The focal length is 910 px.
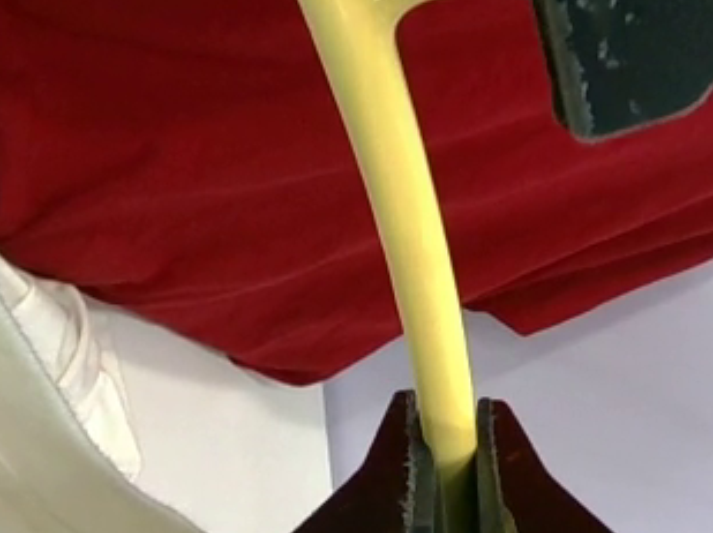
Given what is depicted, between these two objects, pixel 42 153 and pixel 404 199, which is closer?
pixel 404 199

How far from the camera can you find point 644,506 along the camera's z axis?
22.86 inches

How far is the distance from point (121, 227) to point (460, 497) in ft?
1.156

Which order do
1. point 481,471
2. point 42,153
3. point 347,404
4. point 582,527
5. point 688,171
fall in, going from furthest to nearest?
point 347,404, point 688,171, point 42,153, point 481,471, point 582,527

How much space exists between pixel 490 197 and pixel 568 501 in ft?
1.241

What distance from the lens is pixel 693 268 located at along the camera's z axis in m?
0.600

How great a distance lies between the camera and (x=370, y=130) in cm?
8.5

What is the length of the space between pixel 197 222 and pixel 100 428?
4.91 inches

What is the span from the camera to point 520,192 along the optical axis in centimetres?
46.7

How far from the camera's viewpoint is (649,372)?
0.600 meters

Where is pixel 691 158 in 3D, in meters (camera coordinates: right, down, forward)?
(0.176, -0.058, 0.461)

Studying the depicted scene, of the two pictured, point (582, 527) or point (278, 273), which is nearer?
point (582, 527)

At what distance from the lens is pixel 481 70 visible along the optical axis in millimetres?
400

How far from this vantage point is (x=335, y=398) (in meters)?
0.716

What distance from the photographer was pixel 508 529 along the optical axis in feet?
0.285

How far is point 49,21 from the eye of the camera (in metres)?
0.378

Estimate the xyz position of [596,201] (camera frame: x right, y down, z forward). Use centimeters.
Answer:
(13.1, -3.6, 48.6)

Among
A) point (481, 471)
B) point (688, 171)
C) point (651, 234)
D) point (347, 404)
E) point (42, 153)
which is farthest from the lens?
point (347, 404)

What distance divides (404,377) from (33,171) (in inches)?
14.22

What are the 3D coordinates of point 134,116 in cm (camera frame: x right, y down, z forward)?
(-9.5, -6.5, 40.8)

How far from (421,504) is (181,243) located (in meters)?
0.362

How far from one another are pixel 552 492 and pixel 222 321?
0.454m

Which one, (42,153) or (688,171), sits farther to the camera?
(688,171)
